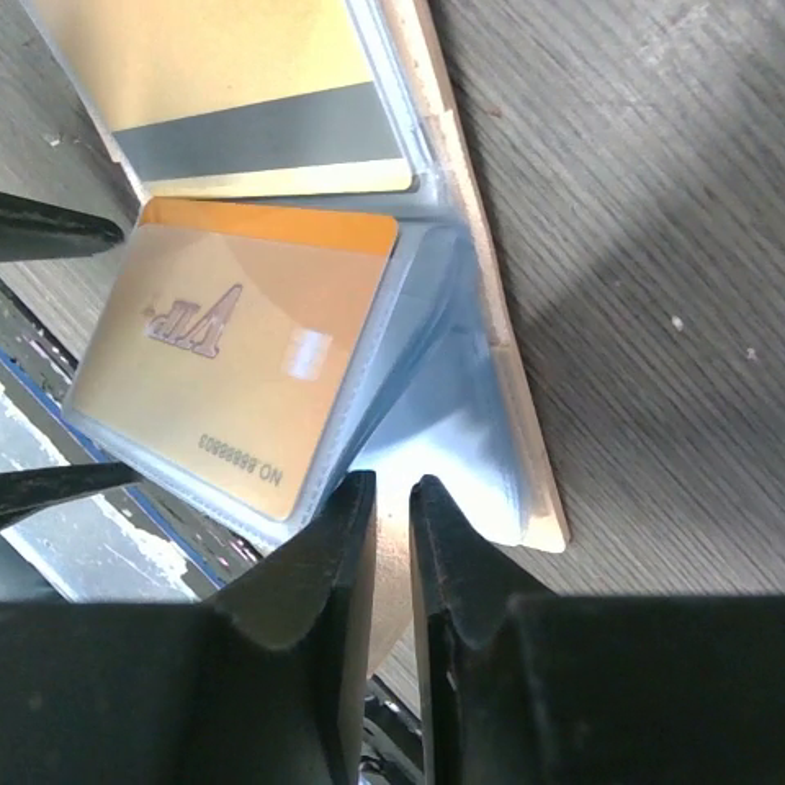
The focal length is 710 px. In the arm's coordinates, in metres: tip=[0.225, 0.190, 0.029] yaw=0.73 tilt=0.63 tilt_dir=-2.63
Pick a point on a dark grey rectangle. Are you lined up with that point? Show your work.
Dark grey rectangle: pixel (313, 130)
Where the gripper would land if lowered straight down: (430, 443)
Gap right in the image ≈ -0.025 m
Gap up in the image ≈ 0.065 m
Image right, in the arm's axes = (cos(yaw), sin(yaw)) = (cos(0.73), sin(0.73)) = (0.745, 0.667)
Image up, in the arm's axes = (-sin(yaw), cos(yaw)) = (-0.667, 0.745)
Move = gap right × image right + gap up × image up = -0.025 × (0.745, 0.667) + 0.065 × (-0.667, 0.745) = (-0.062, 0.032) m
Target = tip + move = (0.225, 0.190) + (-0.062, 0.032) = (0.163, 0.222) m
Distance to move = √((-0.062)² + 0.032²) = 0.070 m
Lined up (within 0.02 m)? 0.070 ≥ 0.02, so no
